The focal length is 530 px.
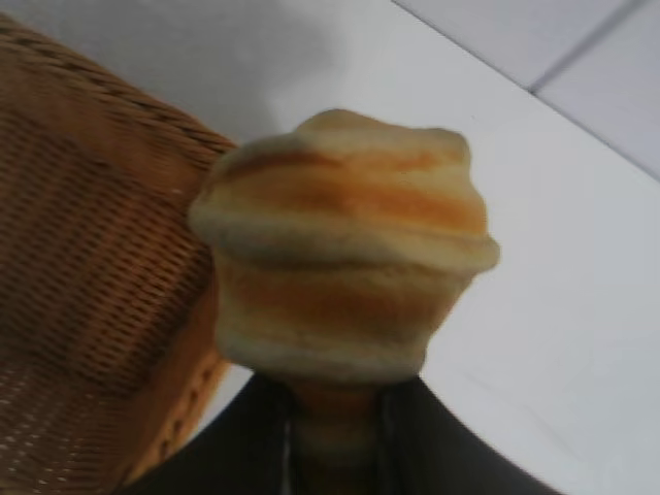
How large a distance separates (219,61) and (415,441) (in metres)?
0.30

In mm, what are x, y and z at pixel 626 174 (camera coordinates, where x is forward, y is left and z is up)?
(376, -206, 43)

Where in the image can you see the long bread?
(344, 263)

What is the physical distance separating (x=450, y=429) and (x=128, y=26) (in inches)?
12.60

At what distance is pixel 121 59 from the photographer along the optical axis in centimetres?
31.8

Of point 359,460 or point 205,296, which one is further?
point 205,296

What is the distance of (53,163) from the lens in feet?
0.99

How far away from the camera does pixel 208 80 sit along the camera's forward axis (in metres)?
0.33

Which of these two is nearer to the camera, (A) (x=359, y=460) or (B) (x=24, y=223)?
(A) (x=359, y=460)

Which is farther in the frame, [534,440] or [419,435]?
[534,440]

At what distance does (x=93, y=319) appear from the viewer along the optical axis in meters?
0.30

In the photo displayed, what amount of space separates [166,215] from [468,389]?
0.22 m

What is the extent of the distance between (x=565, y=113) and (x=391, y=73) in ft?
0.42

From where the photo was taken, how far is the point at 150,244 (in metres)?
0.31

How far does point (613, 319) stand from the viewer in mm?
367

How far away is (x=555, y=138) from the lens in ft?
1.23

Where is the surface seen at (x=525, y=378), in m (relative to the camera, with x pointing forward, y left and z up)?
(0.347, -0.125, -0.093)

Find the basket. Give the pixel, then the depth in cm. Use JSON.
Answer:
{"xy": [93, 290], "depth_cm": 29.9}

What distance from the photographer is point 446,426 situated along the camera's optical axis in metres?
0.08
